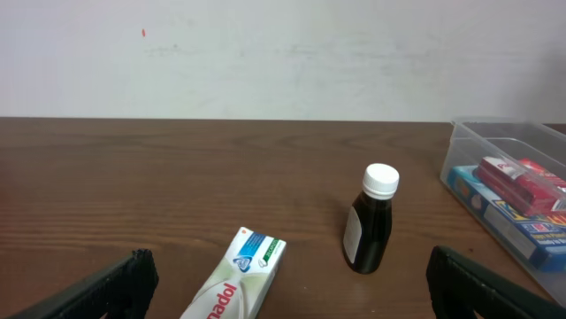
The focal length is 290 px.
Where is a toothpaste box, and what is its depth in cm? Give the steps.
Pixel: (231, 295)
Edge pixels: (216, 268), (262, 300)
Span in pixels = sqrt((262 - 216)^2 + (300 - 268)^2) = 56 px
Physical span ≈ 4.9 cm
Depth = focal length * physical span / span in pixels = 290 * 4.9 / 56 = 25.4 cm
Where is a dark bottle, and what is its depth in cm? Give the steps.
Pixel: (368, 226)
Edge pixels: (348, 213), (391, 222)
Span in pixels = sqrt((391 - 348)^2 + (222 - 213)^2) = 44 px
Physical span ≈ 4.1 cm
Depth = focal length * physical span / span in pixels = 290 * 4.1 / 44 = 27.0 cm
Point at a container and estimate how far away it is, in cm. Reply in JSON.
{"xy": [509, 193], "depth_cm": 33.0}
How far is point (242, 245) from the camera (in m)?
0.276
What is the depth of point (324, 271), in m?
0.297
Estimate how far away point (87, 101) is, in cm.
58.3
